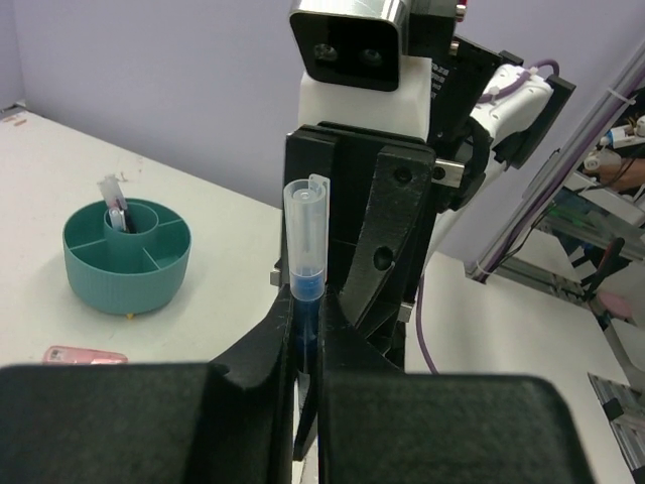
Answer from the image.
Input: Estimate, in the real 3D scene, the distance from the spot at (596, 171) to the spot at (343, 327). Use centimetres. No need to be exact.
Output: about 81 centimetres
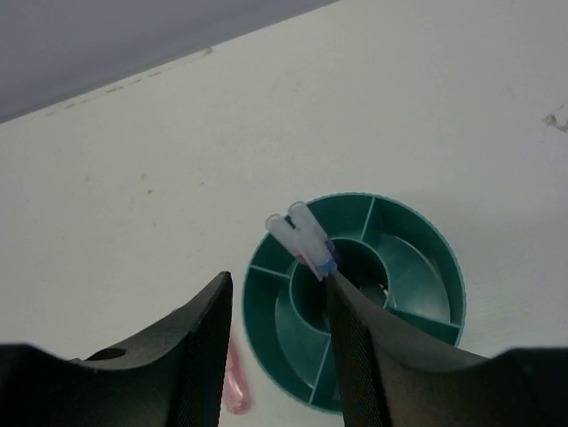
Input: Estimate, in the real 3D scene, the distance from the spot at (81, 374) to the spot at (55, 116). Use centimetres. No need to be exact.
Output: about 65 centimetres
